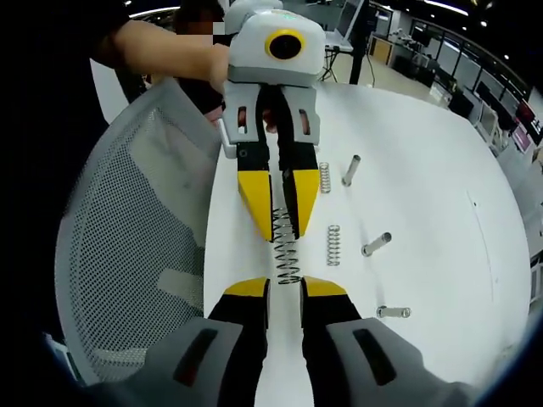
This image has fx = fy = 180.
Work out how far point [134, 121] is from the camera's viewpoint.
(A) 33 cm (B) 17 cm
B
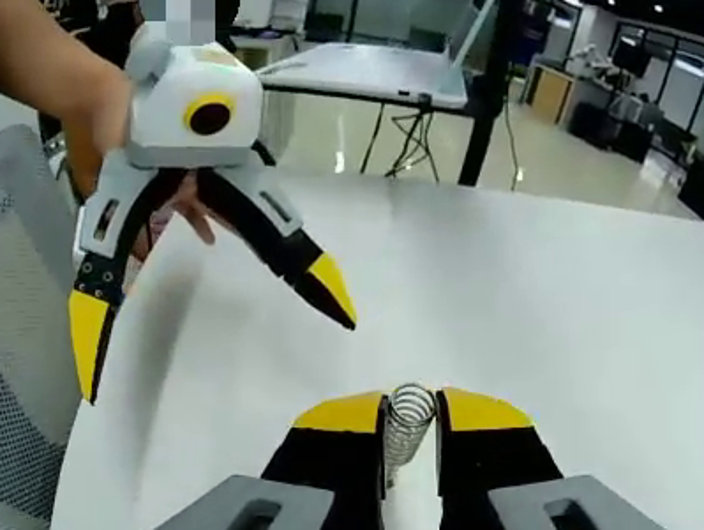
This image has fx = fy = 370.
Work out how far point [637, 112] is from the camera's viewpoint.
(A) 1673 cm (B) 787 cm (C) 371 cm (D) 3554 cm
C
